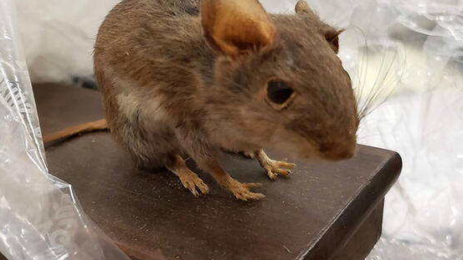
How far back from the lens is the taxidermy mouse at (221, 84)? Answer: Around 0.245 metres.
